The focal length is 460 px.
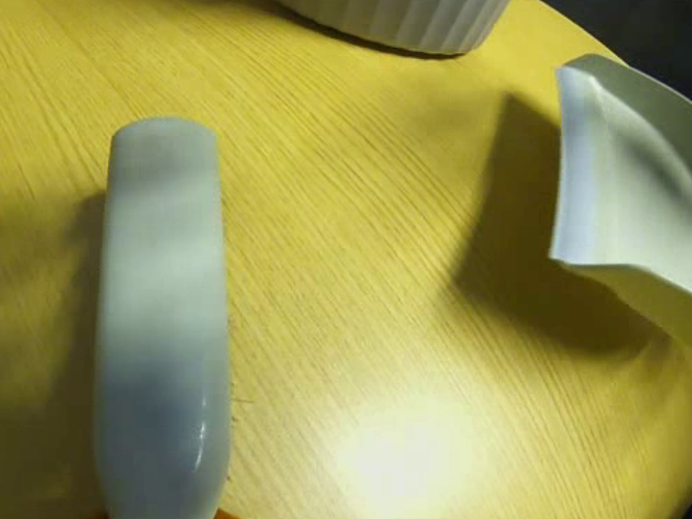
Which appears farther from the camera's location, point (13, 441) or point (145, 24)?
point (145, 24)

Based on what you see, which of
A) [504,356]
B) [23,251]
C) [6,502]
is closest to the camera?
[6,502]

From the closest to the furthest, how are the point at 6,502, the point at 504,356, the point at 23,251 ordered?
the point at 6,502 < the point at 23,251 < the point at 504,356

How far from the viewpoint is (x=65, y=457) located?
0.371ft

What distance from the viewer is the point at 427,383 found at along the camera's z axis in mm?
174

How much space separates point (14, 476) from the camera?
0.102 m

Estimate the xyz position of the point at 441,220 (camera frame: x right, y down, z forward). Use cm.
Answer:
(4.7, -2.1, 21.3)

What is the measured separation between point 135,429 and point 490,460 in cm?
15.2

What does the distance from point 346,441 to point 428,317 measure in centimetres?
6.5

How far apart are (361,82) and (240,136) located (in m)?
0.090

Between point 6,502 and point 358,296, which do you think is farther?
point 358,296

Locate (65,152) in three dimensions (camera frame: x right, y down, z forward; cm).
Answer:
(-11.4, -5.7, 16.0)

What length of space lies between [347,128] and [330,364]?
127 millimetres

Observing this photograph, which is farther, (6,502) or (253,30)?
(253,30)

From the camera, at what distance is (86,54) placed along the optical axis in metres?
0.192

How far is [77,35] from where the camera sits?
197mm

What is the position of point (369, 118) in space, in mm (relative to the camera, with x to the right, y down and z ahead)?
(18, -81, 225)

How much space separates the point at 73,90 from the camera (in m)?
0.177

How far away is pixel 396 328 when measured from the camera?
176 millimetres

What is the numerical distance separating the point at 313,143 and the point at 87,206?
0.106 metres

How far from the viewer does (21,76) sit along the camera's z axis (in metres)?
0.172

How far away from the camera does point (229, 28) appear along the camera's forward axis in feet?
0.761
